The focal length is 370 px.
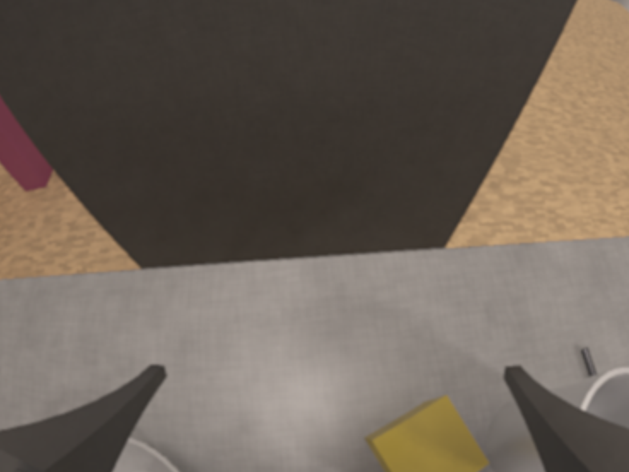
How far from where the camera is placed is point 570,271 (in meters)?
0.276

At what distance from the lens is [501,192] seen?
1.421 metres

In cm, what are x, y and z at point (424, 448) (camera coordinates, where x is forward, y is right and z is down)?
(17.3, 5.9, 11.9)

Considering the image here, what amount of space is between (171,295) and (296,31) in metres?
0.394

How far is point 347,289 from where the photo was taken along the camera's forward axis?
0.277 metres

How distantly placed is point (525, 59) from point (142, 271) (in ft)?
2.041

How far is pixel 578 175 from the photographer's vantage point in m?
1.478

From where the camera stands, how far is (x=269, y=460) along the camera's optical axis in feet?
0.709

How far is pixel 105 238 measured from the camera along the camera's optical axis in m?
1.365

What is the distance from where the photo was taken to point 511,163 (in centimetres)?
150.6

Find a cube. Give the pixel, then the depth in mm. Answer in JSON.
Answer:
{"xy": [426, 452], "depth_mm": 172}

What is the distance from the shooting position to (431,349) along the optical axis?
0.251 m

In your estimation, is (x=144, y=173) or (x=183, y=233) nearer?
(x=144, y=173)

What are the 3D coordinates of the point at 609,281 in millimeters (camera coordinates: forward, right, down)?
(269, 283, 41)

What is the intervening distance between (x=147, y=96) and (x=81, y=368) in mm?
454

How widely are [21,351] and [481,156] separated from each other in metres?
0.827
